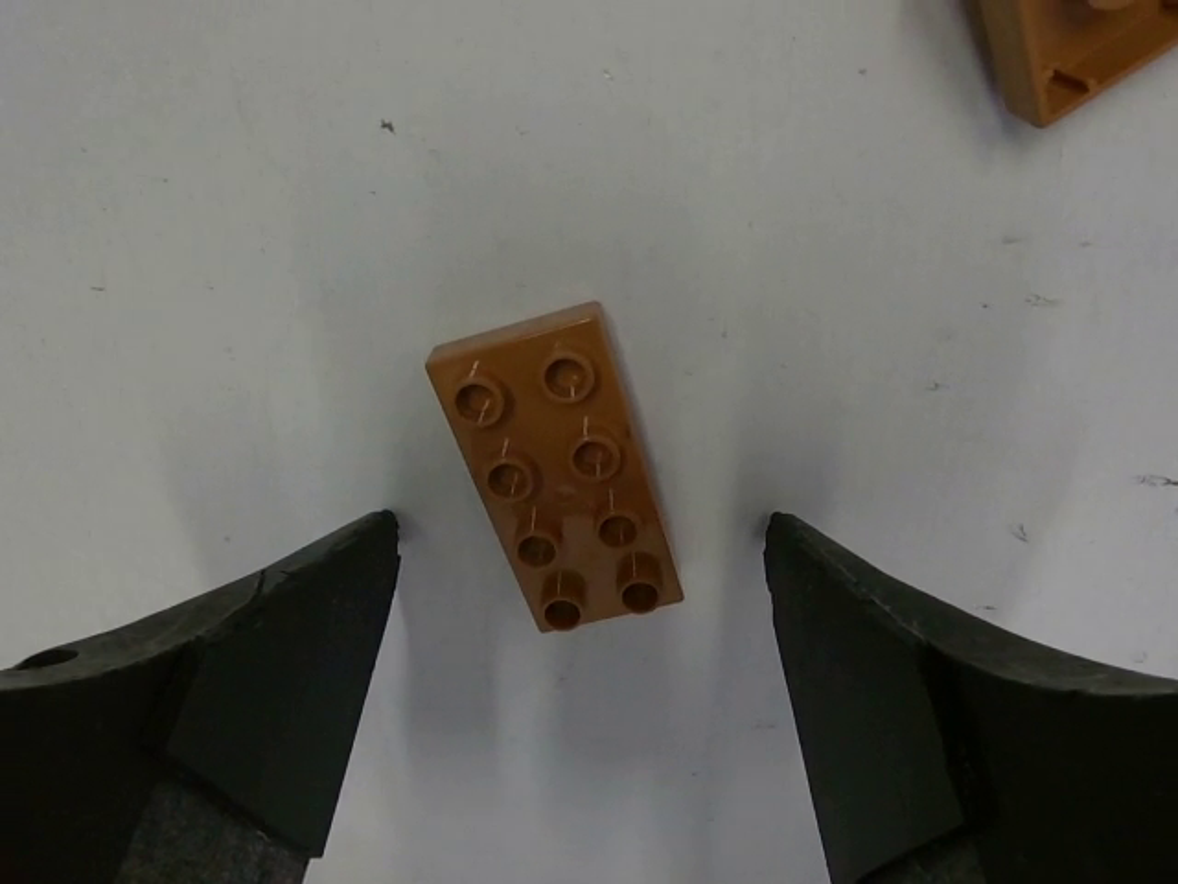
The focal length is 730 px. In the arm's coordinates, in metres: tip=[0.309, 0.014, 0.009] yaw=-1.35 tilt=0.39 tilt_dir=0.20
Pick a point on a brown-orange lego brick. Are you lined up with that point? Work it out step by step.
Brown-orange lego brick: at (534, 396)
Spot straight below the gripper: (577, 528)
Error right in the image ≈ -0.007 m
Error up in the image ≈ 0.033 m
Image right, in the arm's axes = (cos(yaw), sin(yaw)) = (cos(-1.35), sin(-1.35)) = (0.219, -0.976)
Image up, in the arm's axes = (-sin(yaw), cos(yaw)) = (0.976, 0.219)
Move = error right × image right + error up × image up = -0.007 × (0.219, -0.976) + 0.033 × (0.976, 0.219) = (0.031, 0.014) m
New position = tip + move = (0.309, 0.014) + (0.031, 0.014) = (0.340, 0.028) m
Length of the move = √(0.031² + 0.014²) = 0.034 m
Lined up (within 0.02 m)? 0.034 ≥ 0.02, so no
